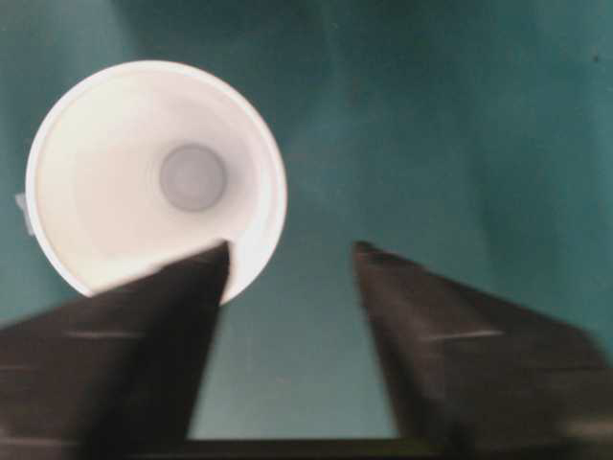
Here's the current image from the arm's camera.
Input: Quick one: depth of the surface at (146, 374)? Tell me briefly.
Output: The depth at the surface at (146, 374) is 11.1 centimetres.
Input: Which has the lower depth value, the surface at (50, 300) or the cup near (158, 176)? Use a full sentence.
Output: Between the surface at (50, 300) and the cup near (158, 176), the lens is nearest to the surface at (50, 300).
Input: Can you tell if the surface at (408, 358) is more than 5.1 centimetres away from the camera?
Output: yes
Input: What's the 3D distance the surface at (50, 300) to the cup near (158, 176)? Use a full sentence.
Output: The real-world distance between the surface at (50, 300) and the cup near (158, 176) is approximately 16.3 centimetres.
